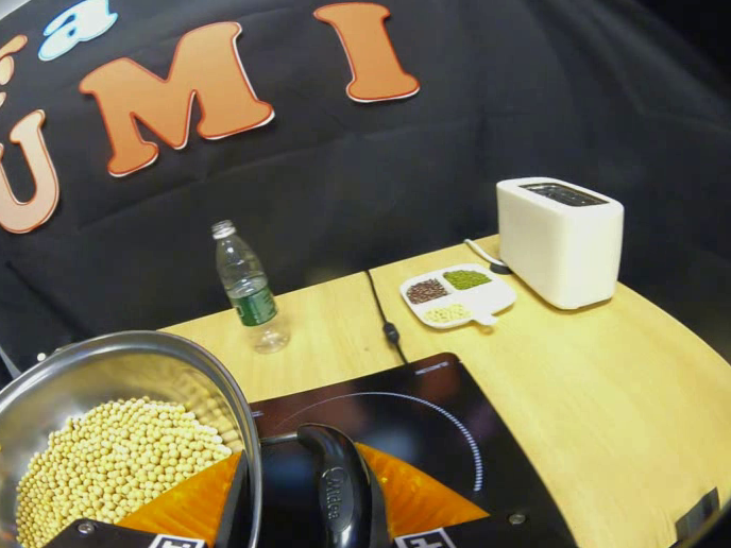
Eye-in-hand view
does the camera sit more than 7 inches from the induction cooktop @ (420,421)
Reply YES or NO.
YES.
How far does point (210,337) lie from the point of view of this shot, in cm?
58.0 centimetres.
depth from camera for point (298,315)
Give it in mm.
593 millimetres.
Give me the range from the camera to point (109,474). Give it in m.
0.135 metres.
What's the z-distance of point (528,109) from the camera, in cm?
70.3 centimetres.
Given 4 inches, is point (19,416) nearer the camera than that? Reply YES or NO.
NO.
